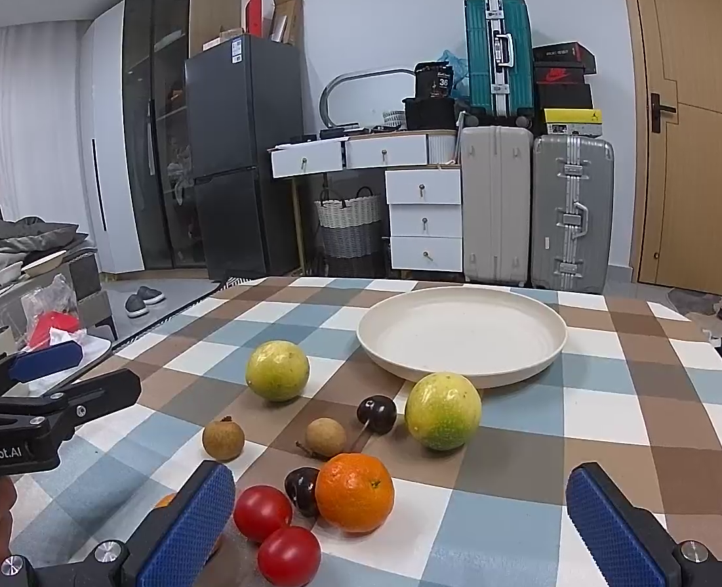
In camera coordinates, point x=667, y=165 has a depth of 158 cm.
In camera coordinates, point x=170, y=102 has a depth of 228 cm.
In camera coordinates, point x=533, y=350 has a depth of 35 cm.
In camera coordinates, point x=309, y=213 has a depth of 229 cm.
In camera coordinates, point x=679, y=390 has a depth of 26 cm.
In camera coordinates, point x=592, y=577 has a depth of 13 cm.
